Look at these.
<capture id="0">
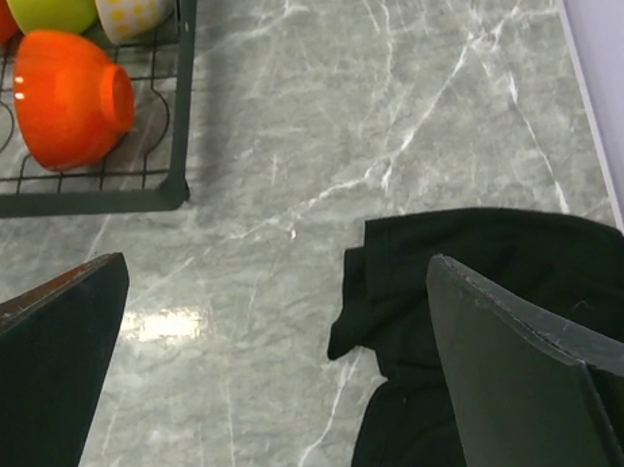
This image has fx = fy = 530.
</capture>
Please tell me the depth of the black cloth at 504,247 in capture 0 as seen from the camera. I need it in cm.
40.5 cm or so.

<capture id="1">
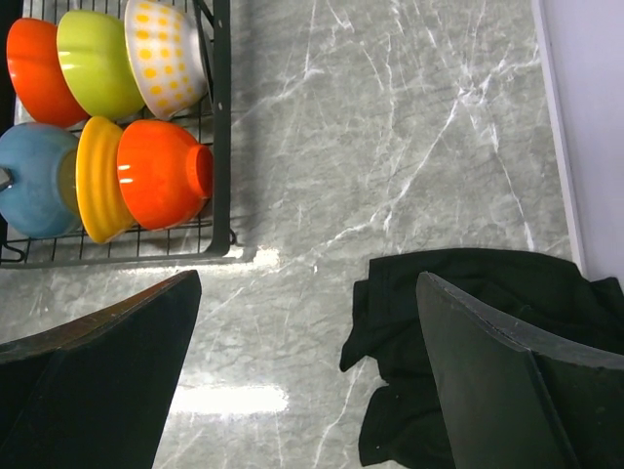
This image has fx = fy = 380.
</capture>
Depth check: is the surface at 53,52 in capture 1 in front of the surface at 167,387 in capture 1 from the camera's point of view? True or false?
False.

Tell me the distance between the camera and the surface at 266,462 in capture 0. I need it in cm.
38.8 cm.

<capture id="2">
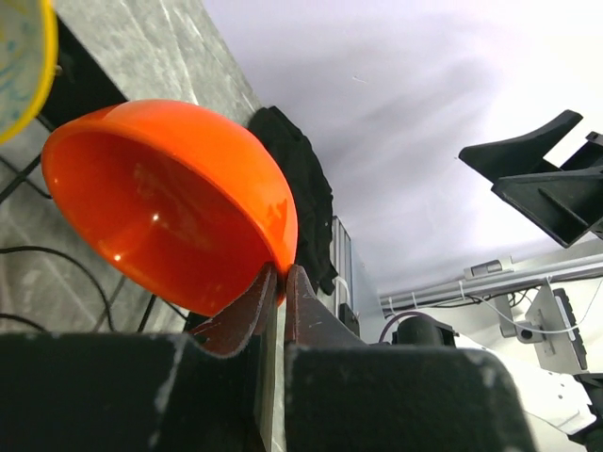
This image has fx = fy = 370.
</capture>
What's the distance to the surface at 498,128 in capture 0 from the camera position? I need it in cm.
The surface at 498,128 in capture 0 sits about 46.0 cm away.

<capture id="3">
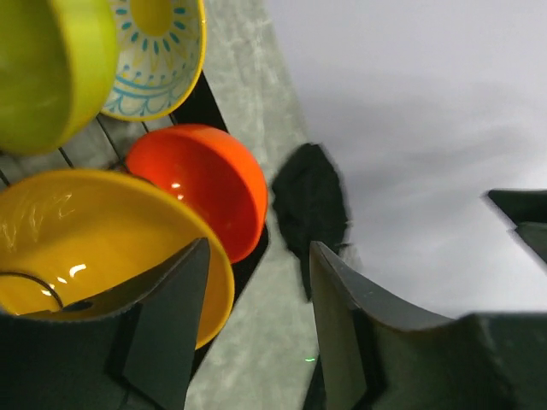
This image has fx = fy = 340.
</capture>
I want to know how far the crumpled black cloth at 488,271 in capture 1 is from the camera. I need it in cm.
The camera is 37.5 cm from the crumpled black cloth at 488,271 in capture 1.

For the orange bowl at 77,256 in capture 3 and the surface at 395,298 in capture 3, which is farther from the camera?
My answer is the orange bowl at 77,256 in capture 3.

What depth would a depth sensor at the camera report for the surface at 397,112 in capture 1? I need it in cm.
Depth: 42.5 cm.

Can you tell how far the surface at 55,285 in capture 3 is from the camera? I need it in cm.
19.1 cm from the camera.

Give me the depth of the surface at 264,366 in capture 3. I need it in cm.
41.3 cm, roughly.

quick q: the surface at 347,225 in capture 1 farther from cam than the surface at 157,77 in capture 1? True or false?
True.

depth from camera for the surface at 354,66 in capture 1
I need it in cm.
Its depth is about 44.0 cm.

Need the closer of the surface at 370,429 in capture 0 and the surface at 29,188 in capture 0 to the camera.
The surface at 370,429 in capture 0.

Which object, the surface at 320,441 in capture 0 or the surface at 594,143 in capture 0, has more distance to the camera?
The surface at 594,143 in capture 0, it's more distant.

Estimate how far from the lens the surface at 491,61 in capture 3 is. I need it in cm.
I'd say 49.4 cm.

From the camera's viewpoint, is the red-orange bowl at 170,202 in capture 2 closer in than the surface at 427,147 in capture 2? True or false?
True.

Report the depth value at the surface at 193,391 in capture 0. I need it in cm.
40.4 cm from the camera.

